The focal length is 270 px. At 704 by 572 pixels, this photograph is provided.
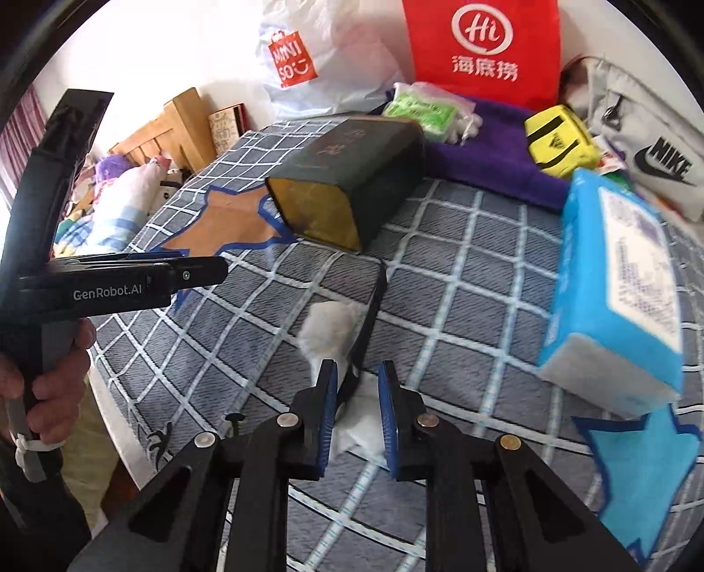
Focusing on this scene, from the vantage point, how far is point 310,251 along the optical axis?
0.207 meters

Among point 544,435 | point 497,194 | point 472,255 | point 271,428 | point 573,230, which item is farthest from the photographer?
point 497,194

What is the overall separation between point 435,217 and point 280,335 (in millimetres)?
149

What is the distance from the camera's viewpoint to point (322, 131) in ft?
1.138

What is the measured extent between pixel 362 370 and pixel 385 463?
0.054 meters

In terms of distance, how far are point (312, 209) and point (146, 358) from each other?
0.190m

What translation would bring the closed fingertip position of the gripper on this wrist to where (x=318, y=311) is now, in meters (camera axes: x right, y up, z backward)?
(-0.025, 0.029, -0.035)

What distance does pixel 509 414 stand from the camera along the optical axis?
0.118m

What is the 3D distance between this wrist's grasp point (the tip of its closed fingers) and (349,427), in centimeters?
3.2

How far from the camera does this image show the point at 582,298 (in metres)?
0.090

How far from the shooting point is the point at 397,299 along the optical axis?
17.1 cm

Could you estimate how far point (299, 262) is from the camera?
0.203 meters

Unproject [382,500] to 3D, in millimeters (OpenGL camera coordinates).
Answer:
(12, -101, -108)

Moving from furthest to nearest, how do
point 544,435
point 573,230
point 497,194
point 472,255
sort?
point 497,194, point 472,255, point 573,230, point 544,435

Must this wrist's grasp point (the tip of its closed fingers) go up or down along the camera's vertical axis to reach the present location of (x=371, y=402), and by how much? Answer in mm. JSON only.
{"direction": "down", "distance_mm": 19}

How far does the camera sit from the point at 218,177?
33.0 cm

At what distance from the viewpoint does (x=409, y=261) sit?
7.29 inches

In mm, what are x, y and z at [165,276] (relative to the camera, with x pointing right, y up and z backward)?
(-87, 10, -99)

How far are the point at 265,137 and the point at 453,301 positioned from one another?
1.307 feet

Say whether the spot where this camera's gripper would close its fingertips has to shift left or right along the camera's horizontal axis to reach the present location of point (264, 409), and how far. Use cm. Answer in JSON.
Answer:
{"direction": "left", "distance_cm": 5.6}

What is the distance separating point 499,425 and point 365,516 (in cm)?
8.4

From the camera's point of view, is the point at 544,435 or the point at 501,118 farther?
the point at 501,118

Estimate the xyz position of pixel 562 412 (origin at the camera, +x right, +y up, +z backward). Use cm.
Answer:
(11.4, -6.3, -11.0)

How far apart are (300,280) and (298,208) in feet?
0.177

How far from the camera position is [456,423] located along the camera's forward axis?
123 millimetres

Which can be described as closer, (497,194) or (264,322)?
(264,322)

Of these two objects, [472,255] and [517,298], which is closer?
[517,298]
